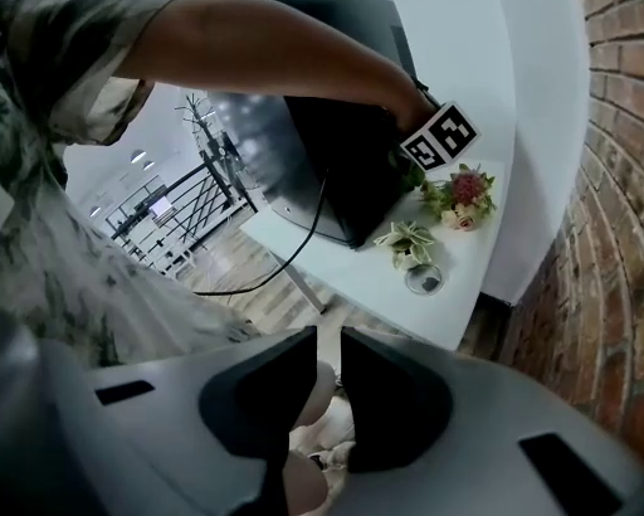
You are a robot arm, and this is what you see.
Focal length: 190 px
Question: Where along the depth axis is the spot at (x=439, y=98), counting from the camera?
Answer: 42 centimeters

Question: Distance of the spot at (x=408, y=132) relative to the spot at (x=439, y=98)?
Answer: 44 centimeters

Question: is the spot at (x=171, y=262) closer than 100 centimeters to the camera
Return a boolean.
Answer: false

